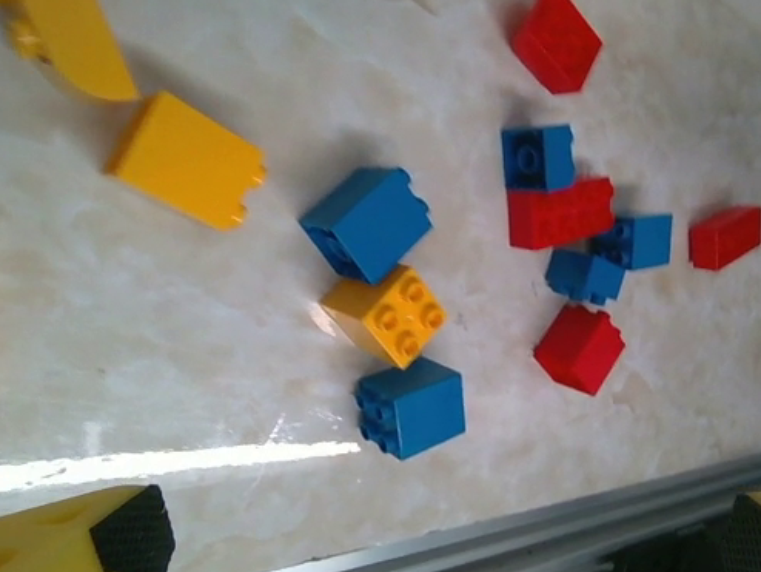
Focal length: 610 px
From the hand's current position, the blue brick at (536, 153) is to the right.
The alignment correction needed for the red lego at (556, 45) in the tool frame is 54mm right and 53mm up.
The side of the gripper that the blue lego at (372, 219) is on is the left.
